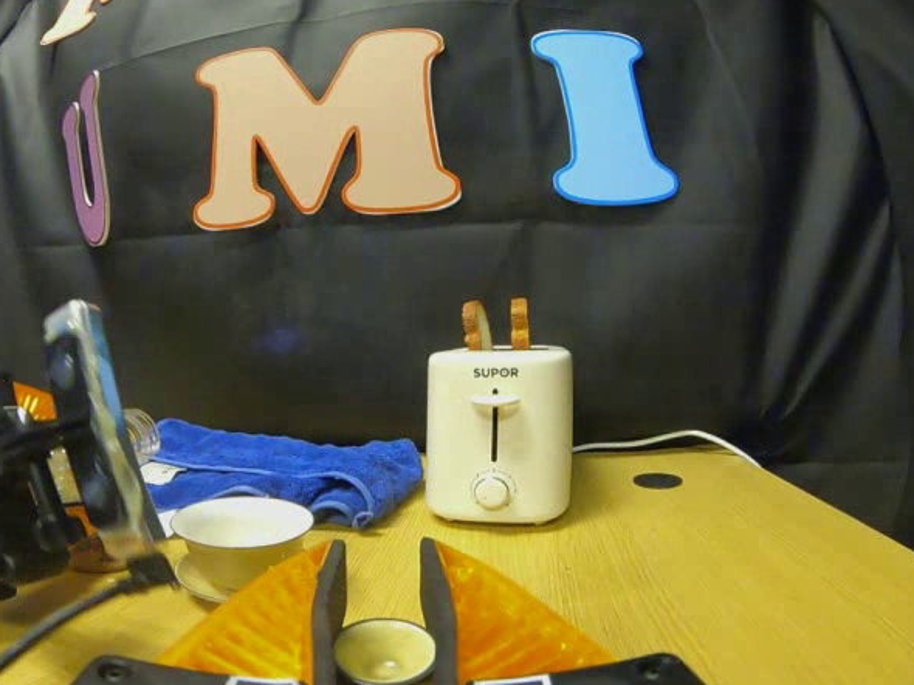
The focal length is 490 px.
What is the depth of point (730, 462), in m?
0.49
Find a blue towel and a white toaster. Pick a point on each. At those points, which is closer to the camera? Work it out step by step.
Blue towel: pixel (349, 482), depth ≈ 43.5 cm
White toaster: pixel (501, 389), depth ≈ 38.6 cm
Comparison: 38.6 < 43.5
Closer to the camera: white toaster
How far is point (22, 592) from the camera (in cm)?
22.0
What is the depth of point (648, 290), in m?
0.55
